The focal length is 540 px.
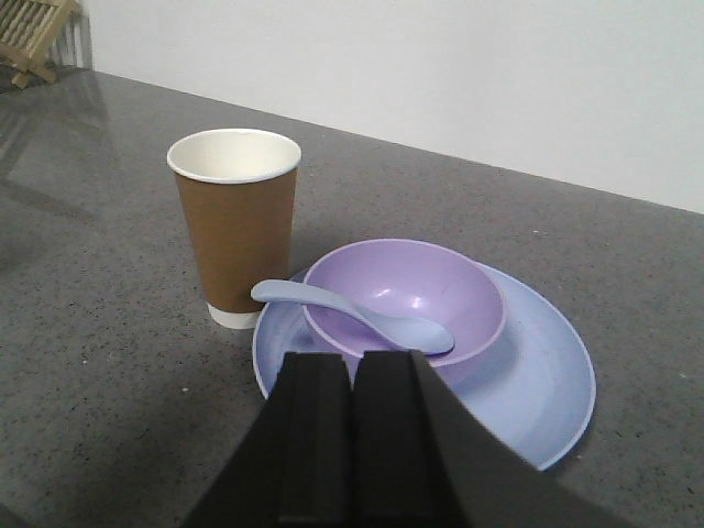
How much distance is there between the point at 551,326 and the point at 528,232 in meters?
0.179

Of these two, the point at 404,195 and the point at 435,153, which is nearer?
the point at 404,195

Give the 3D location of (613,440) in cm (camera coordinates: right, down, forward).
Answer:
(16.2, 12.1, 34.2)

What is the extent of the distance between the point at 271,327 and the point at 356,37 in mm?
470

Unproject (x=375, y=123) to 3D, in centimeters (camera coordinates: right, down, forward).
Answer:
(3.3, -17.0, 75.6)

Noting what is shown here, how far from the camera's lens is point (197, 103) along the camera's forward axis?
84.9 cm

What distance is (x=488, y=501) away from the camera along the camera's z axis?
6.7 centimetres

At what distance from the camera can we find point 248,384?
0.366 meters

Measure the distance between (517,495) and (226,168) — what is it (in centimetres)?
37.0

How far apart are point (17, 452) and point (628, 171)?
631 mm

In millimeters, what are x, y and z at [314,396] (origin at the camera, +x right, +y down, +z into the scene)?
(-7, 27, 97)

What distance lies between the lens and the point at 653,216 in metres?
0.601

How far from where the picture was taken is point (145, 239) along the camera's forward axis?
512mm

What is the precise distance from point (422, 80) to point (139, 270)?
0.423m

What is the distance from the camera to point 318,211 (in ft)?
1.885

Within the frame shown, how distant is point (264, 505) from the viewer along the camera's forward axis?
0.229 feet

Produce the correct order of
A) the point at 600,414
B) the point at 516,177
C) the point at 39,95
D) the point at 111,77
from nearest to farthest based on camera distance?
the point at 600,414, the point at 516,177, the point at 39,95, the point at 111,77

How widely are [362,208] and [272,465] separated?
51.3 centimetres

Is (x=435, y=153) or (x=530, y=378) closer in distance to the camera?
(x=530, y=378)

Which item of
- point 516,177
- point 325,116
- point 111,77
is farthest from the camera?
point 111,77

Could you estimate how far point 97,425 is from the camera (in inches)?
13.08

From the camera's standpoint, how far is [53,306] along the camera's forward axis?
1.392 ft

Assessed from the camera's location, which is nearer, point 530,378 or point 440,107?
point 530,378
